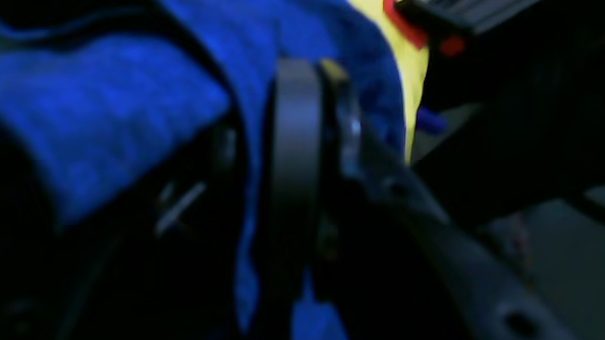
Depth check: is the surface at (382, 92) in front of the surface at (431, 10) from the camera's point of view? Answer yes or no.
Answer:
yes
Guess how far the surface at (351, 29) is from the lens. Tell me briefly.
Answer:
Close to 40.3 centimeters.
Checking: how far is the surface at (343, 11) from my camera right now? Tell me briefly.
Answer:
The depth is 39.8 centimeters.
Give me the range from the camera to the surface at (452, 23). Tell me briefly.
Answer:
54.3 centimeters, roughly.
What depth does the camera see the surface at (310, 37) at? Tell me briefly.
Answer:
Roughly 37.1 centimeters from the viewpoint.
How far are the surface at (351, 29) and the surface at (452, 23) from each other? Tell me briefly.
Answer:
Around 18.3 centimeters, point to point.
